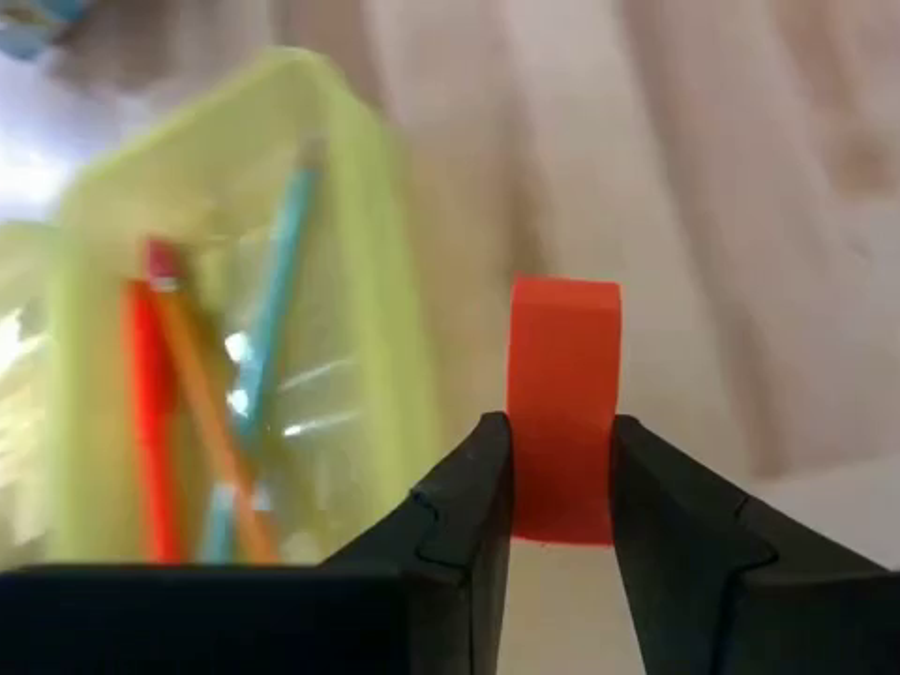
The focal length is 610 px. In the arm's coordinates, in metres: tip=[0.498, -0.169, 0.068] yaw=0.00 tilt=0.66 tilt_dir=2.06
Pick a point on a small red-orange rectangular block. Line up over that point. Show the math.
Small red-orange rectangular block: at (565, 407)
Going straight down, the gripper lands at: (570, 448)
Gap right in the picture ≈ 0.003 m
Gap up in the picture ≈ 0.006 m
Picture right, in the arm's axes = (cos(yaw), sin(yaw)) = (cos(0.00), sin(0.00)) = (1.000, 0.000)
Picture up, in the arm's axes = (-sin(yaw), cos(yaw)) = (0.000, 1.000)
Move = gap right * picture right + gap up * picture up = 0.003 * (1.000, 0.000) + 0.006 * (0.000, 1.000) = (0.003, 0.006) m
Goal = tip + move = (0.498, -0.169) + (0.003, 0.006) = (0.501, -0.163) m
Distance to move = sqrt(0.003^2 + 0.006^2) = 0.007 m
Lined up before the move (within 0.02 m)? 0.007 < 0.02, so yes
